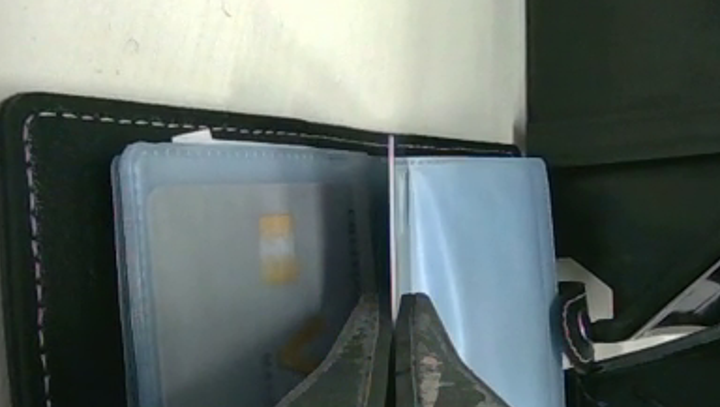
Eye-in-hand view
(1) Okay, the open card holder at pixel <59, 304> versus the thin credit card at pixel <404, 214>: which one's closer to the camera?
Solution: the open card holder
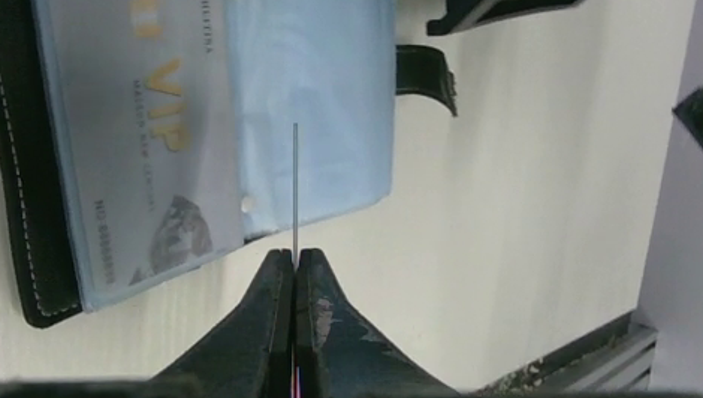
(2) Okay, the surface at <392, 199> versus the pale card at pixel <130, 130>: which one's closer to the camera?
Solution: the pale card at pixel <130, 130>
